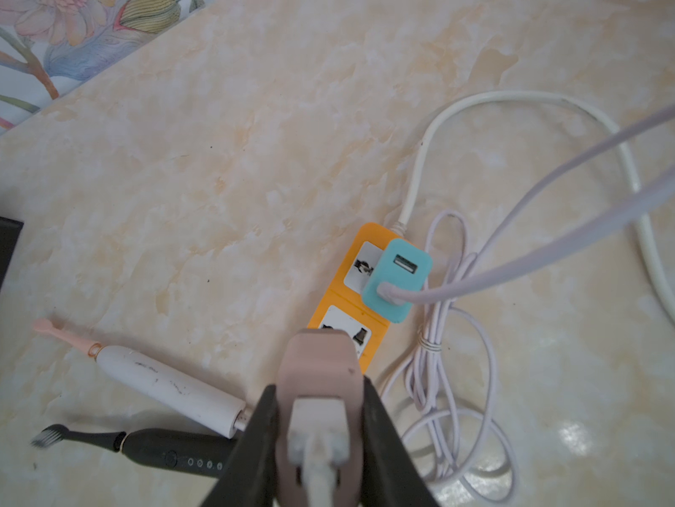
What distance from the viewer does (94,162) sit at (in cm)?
27.5

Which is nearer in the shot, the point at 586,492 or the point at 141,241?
the point at 586,492

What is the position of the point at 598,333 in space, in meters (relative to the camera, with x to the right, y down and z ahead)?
(0.184, 0.052, 0.216)

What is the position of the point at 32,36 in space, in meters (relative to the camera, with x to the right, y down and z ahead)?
(-0.311, -0.206, 0.259)

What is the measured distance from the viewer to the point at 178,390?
0.21 meters

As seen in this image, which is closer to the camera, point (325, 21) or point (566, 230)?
point (566, 230)

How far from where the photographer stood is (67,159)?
0.28 meters

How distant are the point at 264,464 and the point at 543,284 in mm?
231

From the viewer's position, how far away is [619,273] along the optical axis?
21.9 cm

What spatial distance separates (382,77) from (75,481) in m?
0.43

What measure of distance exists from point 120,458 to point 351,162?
0.31 metres

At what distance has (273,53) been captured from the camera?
27.3 cm

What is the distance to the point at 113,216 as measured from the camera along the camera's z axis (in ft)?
0.87

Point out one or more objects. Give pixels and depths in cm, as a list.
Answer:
- pink plug adapter [317, 364]: 8.4 cm
- orange power strip [339, 300]: 20.5 cm
- black electric toothbrush [172, 456]: 20.4 cm
- white electric toothbrush [167, 383]: 21.6 cm
- teal USB adapter [398, 281]: 16.1 cm
- white lead [317, 483]: 6.3 cm

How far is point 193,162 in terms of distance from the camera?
26.5 centimetres

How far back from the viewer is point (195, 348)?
23.9cm

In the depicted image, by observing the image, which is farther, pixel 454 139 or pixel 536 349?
pixel 454 139

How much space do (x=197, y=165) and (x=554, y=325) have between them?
323 mm
